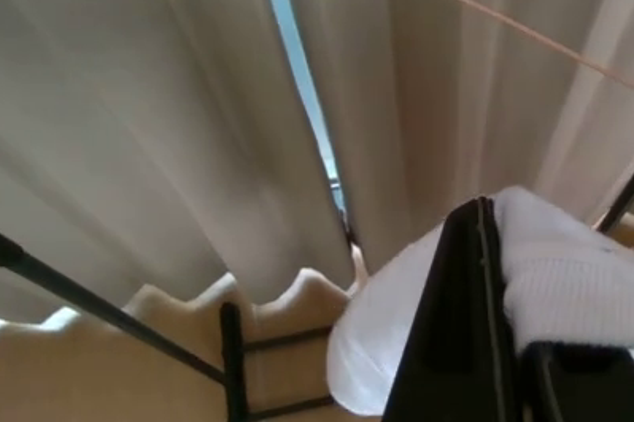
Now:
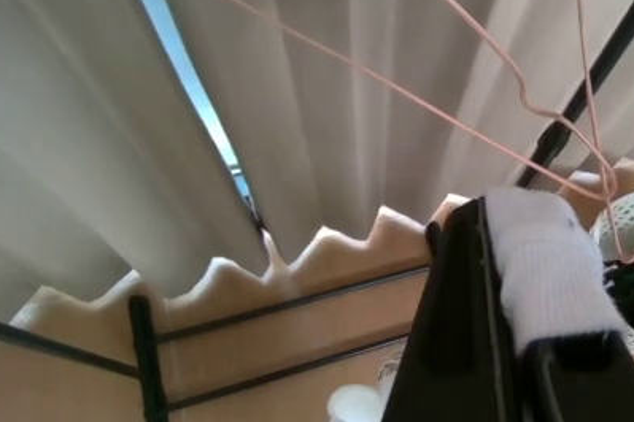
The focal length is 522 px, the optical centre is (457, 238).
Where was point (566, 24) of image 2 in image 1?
out of view
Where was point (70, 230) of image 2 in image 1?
[175, 228]
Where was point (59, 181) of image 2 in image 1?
[170, 169]
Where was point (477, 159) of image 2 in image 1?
[574, 174]
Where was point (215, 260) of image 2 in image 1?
[303, 271]
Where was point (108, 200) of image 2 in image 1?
[212, 195]
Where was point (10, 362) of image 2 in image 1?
[112, 361]
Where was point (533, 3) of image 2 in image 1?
out of view
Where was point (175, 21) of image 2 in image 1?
out of view
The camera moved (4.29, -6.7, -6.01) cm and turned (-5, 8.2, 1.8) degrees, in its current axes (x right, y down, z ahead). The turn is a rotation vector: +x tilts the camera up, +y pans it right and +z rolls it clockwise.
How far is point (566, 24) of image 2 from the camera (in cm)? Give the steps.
Match in image 1: out of view, so can't triangulate
Depth ≈ 84.8 cm
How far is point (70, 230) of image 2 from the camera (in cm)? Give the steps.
Match in image 1: (175, 228)
Lens distortion: small
Corrected for the turn = (175, 228) rotated by (5, -8.2, -1.8) degrees = (67, 190)
Parallax in y = 190 - 230 = -40 px
Pixels from centre = 190 - 238 = -48 px
Depth = (focal length × move down - pixels from centre × move ahead) / parallax = (522 × (-6.7) - (-48) × (-6.01)) / (-40) = (-3497.4 - 288.48) / (-40) = -3785.88 / (-40) = 94.6 cm
